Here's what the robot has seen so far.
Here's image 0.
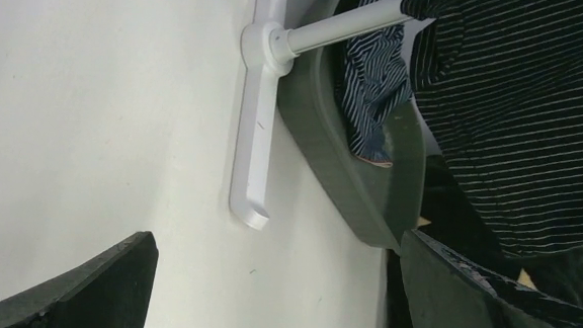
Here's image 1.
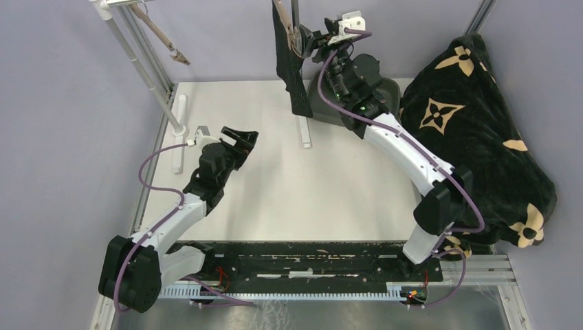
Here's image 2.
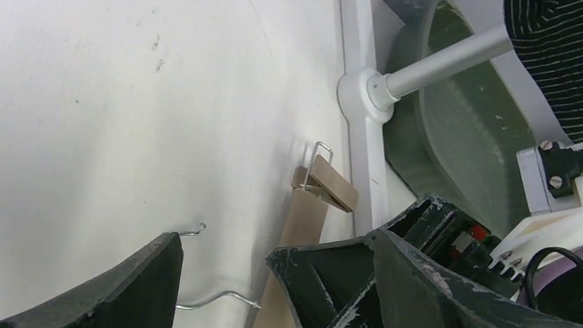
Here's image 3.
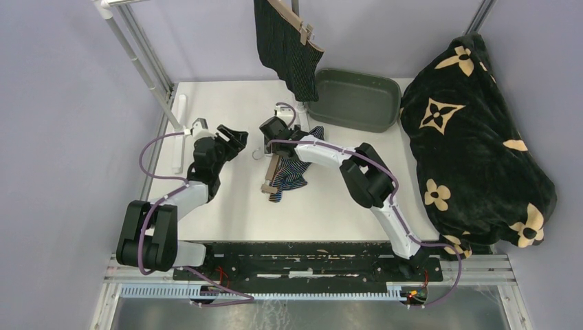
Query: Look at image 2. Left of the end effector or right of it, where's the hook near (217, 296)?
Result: left
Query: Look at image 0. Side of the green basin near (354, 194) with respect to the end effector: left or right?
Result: right
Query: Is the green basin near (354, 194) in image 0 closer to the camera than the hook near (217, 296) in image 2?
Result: no
